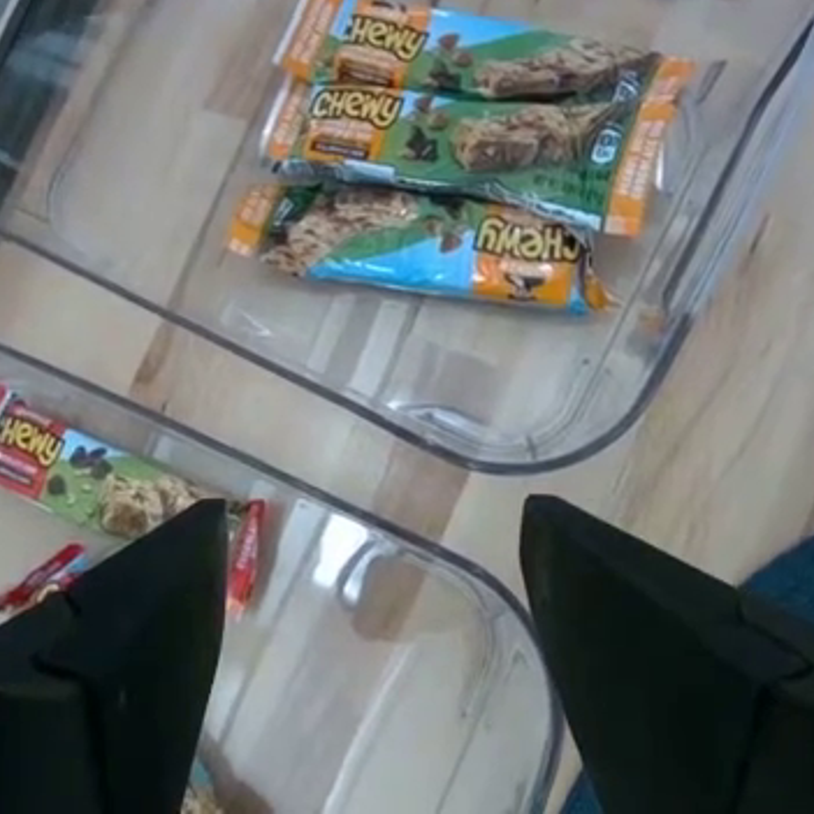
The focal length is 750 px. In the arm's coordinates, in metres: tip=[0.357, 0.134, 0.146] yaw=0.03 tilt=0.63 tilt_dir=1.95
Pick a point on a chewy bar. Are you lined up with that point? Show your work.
Chewy bar: at (427, 244)
Where the gripper would land if lowered straight down: (455, 562)
Gap right in the picture ≈ -0.002 m
Gap up in the picture ≈ 0.103 m
Picture right, in the arm's axes = (cos(yaw), sin(yaw)) = (cos(0.03), sin(0.03)) = (1.000, 0.030)
Picture up, in the arm's axes = (-sin(yaw), cos(yaw)) = (-0.030, 1.000)
Move = gap right * picture right + gap up * picture up = -0.002 * (1.000, 0.030) + 0.103 * (-0.030, 1.000) = (-0.005, 0.103) m
New position = tip + move = (0.357, 0.134) + (-0.005, 0.103) = (0.352, 0.237) m
Distance to move = sqrt((-0.005)^2 + 0.103^2) = 0.103 m
Lined up (within 0.02 m)? 0.103 >= 0.02, so no
